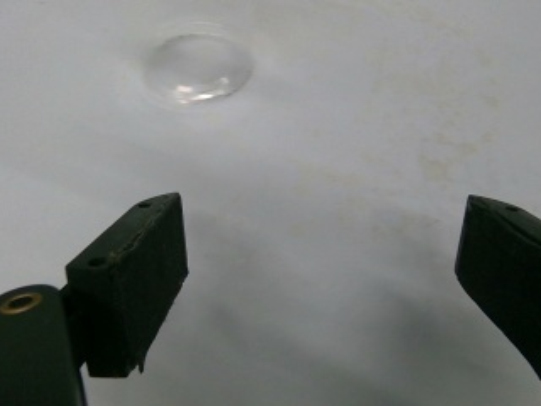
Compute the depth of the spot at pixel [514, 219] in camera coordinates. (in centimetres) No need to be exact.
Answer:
7 centimetres
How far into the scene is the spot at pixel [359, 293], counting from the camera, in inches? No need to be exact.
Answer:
5 inches
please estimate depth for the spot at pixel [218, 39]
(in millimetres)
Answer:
178 millimetres
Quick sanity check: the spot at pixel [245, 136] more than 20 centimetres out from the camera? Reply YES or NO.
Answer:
NO
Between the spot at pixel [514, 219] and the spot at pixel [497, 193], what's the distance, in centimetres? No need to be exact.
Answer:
7 centimetres
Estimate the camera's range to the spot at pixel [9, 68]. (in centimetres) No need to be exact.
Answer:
17 centimetres
